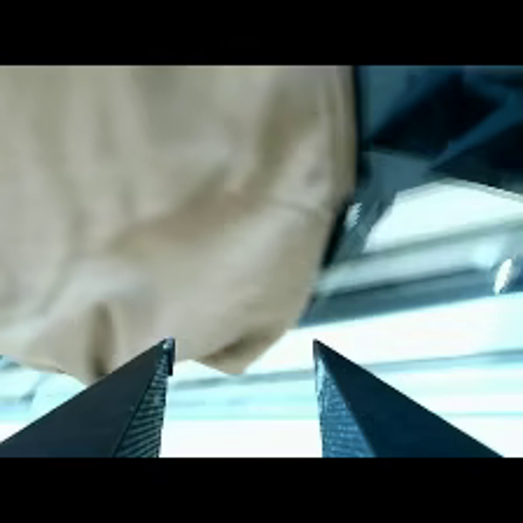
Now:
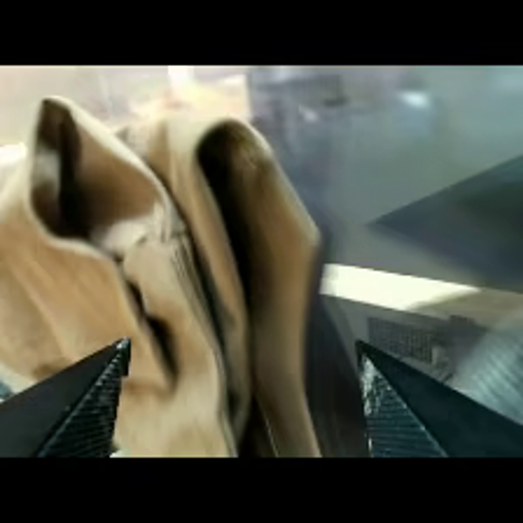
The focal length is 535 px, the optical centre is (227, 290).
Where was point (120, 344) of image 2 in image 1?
on the gripper
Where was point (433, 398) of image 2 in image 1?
on the gripper
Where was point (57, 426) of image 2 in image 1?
on the gripper
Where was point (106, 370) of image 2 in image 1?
on the gripper
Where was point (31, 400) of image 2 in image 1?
on the gripper
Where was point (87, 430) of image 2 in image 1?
on the gripper
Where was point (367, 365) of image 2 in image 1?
on the gripper
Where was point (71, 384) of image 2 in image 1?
on the gripper
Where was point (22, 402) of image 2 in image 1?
on the gripper
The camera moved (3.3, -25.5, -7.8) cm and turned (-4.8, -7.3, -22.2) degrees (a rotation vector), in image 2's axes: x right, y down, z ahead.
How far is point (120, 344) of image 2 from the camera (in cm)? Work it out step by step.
Same point in image 1: it moves with the camera, so can't triangulate
Estimated depth ≈ 15.9 cm
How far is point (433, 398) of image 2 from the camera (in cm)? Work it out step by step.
Same point in image 1: it moves with the camera, so can't triangulate
Estimated depth ≈ 12.5 cm
